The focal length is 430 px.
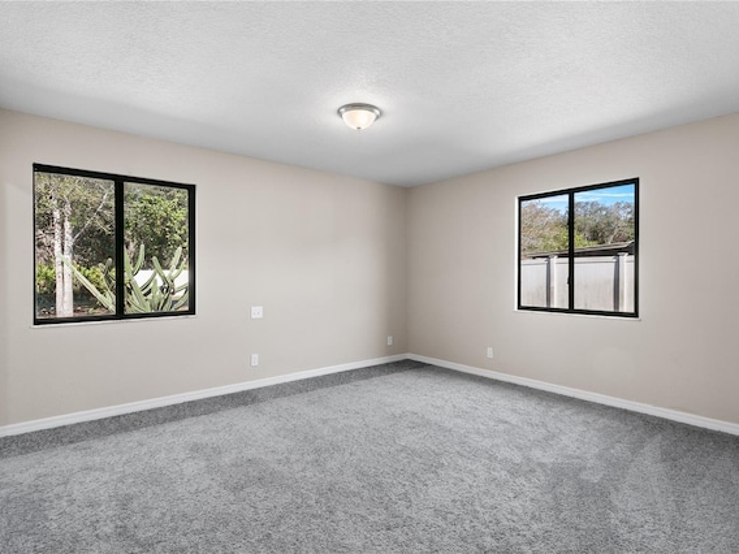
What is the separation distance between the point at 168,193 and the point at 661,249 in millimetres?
4632

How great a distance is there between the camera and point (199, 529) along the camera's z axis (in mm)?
2131

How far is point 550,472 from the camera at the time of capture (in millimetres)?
2706

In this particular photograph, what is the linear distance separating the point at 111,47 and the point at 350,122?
62.2 inches

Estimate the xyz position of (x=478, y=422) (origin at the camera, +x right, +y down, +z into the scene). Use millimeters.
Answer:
(922, 1228, 3655)

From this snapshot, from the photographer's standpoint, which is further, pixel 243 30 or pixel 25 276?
pixel 25 276

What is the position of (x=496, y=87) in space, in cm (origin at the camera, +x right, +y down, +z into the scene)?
(88, -130, 297)

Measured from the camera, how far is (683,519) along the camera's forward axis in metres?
2.17

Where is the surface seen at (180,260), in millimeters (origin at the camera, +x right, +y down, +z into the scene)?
(-1900, -163, 4400)

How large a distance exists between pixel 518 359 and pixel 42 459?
4.35m

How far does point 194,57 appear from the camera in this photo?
2.60 meters

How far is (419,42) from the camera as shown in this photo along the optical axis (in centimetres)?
240

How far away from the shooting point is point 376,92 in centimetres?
307

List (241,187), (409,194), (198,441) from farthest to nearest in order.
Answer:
(409,194)
(241,187)
(198,441)

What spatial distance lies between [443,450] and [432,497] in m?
0.67

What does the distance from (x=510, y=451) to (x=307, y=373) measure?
2805mm

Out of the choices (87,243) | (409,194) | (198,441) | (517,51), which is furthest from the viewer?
(409,194)

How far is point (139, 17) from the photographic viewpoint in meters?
2.23

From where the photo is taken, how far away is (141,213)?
165 inches

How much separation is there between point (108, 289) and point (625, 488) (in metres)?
4.27

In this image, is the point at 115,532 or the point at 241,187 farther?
the point at 241,187

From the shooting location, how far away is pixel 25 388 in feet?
11.4

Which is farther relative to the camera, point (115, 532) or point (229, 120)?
point (229, 120)
